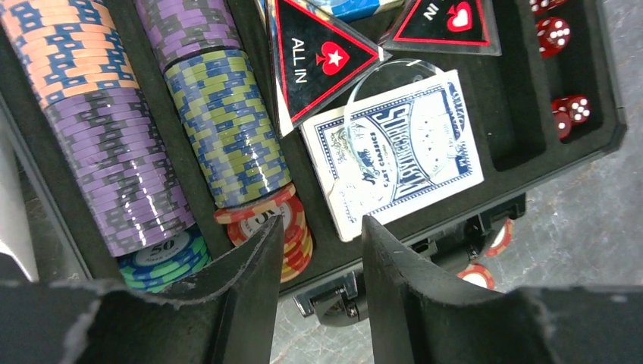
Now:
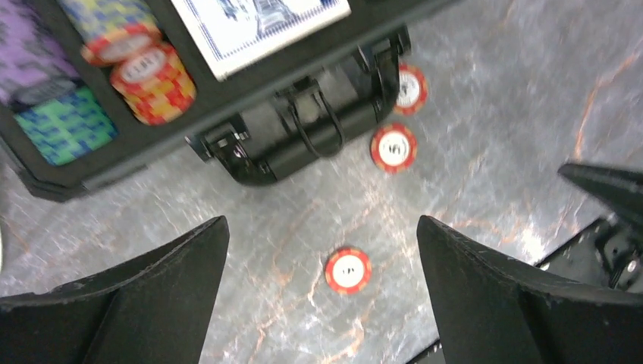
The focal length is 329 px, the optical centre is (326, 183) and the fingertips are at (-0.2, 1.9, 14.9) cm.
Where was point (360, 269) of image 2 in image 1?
out of view
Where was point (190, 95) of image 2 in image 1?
[308, 253]
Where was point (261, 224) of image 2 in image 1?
[328, 358]
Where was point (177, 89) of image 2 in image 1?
[298, 247]
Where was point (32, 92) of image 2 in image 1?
[153, 252]
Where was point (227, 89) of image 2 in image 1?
[348, 250]
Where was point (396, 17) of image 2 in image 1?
[519, 188]
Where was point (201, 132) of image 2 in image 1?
[311, 292]
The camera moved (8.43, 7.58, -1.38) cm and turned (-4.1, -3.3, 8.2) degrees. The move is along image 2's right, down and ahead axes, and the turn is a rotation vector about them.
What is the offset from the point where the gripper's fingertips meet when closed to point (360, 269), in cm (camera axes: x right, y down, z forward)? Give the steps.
Same point in image 1: out of view, so can't triangulate
Estimated depth: about 27.7 cm
Right of the camera = (x - centre x) * depth / focal length = (360 - 326) * 27.7 / 329 = 2.9 cm
Down from the camera = (y - centre y) * depth / focal length = (269 - 183) * 27.7 / 329 = 7.2 cm
From the fingertips = (right, down, depth) - fingertips = (2.9, 7.2, 27.7) - (-0.2, 1.9, 14.9) = (3.1, 5.3, 12.8) cm
If I closed now, would that point be between the fingertips? no
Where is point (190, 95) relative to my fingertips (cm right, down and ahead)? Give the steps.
Same point in image 1: (308, 253)
Lens distortion: small
With the camera's turn undone = (308, 253) rotated by (4.1, 3.3, -8.2) degrees = (335, 229)
Parallax in x = 335 - 190 = 145 px
Pixels from centre = 335 - 326 = 9 px
Depth = (focal length * move right - pixels from centre * move ahead) / parallax = (329 * 8.43 - 9 * (-1.38)) / 145 = (2773.47 - (-12.42)) / 145 = 2785.89 / 145 = 19.2 cm
Right of the camera = (x - centre x) * depth / focal length = (190 - 326) * 19.2 / 329 = -7.9 cm
Down from the camera = (y - centre y) * depth / focal length = (95 - 183) * 19.2 / 329 = -5.1 cm
From the fingertips = (right, down, depth) - fingertips = (-7.9, -5.1, 19.2) - (-0.2, 1.9, 14.9) = (-7.7, -7.0, 4.3) cm
If I closed now, would that point be between the fingertips? no
